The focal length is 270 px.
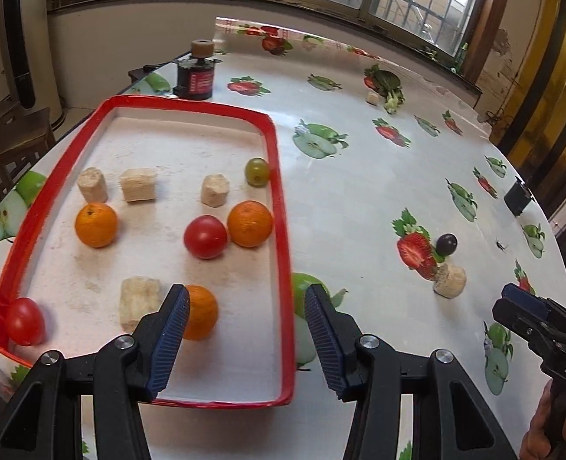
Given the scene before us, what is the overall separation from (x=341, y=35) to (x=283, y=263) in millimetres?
1355

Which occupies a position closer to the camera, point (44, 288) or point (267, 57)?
point (44, 288)

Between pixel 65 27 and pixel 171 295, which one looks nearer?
pixel 171 295

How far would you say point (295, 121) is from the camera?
37.3cm

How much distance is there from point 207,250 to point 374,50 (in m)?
1.40

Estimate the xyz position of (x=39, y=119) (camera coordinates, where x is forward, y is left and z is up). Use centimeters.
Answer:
(65.8, 94.7, 44.2)

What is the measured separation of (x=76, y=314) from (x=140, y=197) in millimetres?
111

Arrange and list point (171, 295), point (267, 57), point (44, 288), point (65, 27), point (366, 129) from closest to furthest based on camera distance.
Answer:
point (171, 295) → point (44, 288) → point (366, 129) → point (267, 57) → point (65, 27)

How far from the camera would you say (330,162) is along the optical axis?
327mm

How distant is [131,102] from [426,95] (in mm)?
721

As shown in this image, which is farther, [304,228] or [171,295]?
[304,228]

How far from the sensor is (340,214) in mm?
273

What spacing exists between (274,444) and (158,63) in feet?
5.70

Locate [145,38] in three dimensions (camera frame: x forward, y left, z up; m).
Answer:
(1.105, 0.759, 1.124)

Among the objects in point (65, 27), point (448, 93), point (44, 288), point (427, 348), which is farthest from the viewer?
point (65, 27)

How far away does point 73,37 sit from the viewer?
99.9cm

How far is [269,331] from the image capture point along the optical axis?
18.1cm

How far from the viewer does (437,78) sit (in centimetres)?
111.7

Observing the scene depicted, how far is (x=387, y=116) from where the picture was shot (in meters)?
0.49

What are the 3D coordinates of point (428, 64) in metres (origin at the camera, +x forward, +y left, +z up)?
(1.075, -0.820, 0.860)

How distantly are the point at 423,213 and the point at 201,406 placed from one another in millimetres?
324

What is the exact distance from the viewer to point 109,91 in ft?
4.53

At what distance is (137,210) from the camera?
0.673ft
